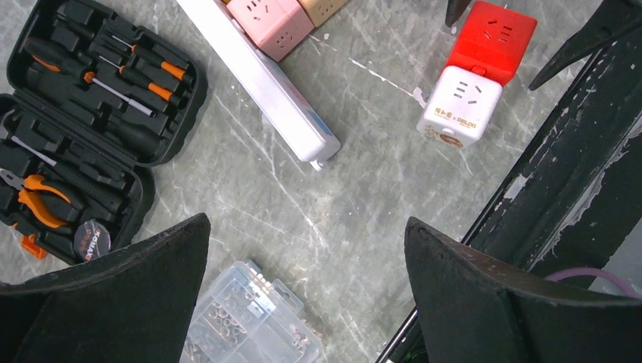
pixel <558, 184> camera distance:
13.4 in
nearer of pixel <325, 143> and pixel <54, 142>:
pixel <325, 143>
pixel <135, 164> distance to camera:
15.2 in
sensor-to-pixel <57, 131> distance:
16.1 in
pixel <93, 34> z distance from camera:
16.3 in
